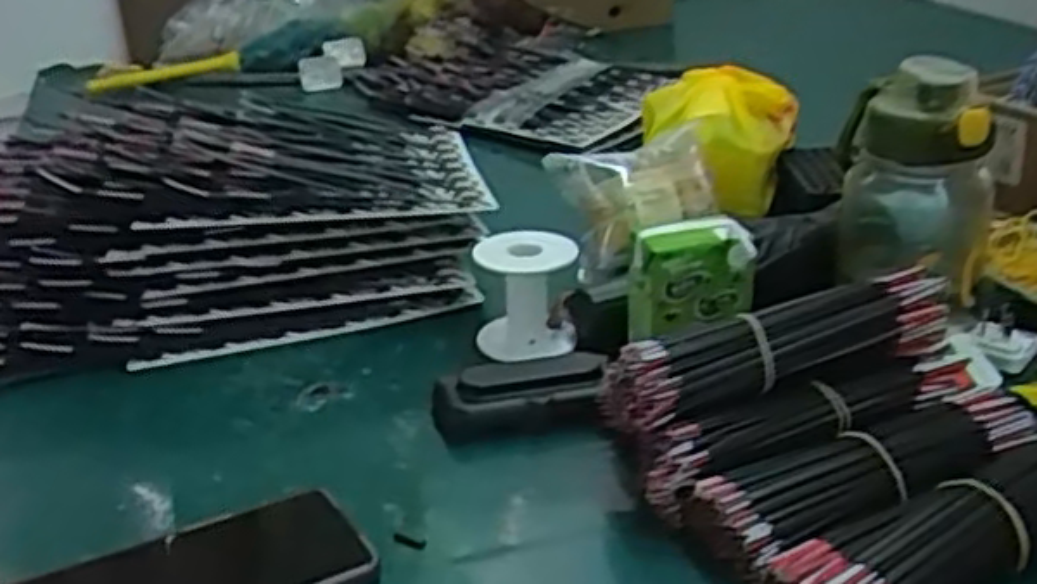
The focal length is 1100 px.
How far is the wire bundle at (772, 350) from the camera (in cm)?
55.6
